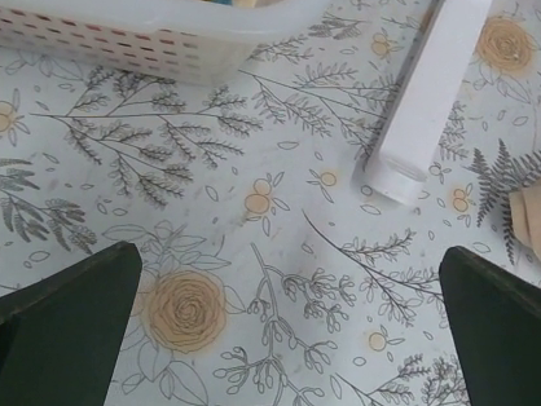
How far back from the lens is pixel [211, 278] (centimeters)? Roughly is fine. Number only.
25
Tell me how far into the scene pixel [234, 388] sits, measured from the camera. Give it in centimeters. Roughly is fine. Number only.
24
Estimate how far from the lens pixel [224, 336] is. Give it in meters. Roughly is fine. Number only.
0.24
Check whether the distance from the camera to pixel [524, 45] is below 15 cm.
no
